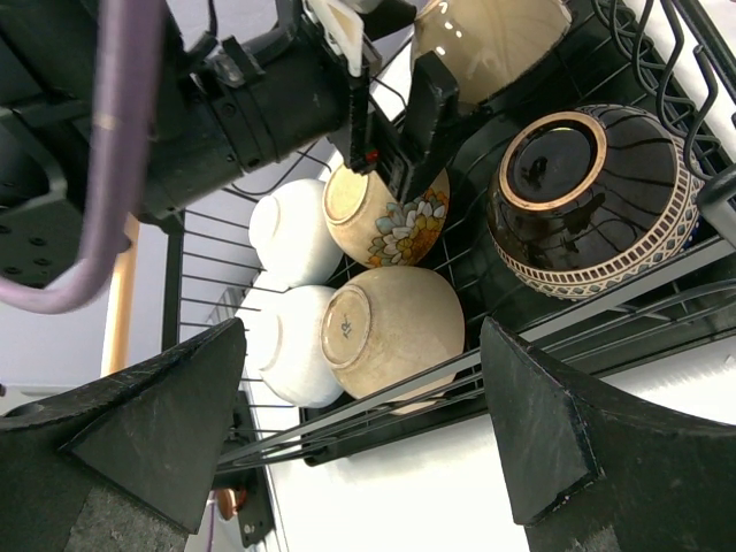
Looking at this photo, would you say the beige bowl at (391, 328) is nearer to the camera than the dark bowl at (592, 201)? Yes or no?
No.
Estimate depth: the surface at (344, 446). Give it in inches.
17.4 in.
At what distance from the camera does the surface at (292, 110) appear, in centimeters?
21.6 cm.
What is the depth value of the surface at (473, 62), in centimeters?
27.4 cm.
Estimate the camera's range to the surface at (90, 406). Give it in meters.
0.076 m.
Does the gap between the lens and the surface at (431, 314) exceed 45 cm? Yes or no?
No.
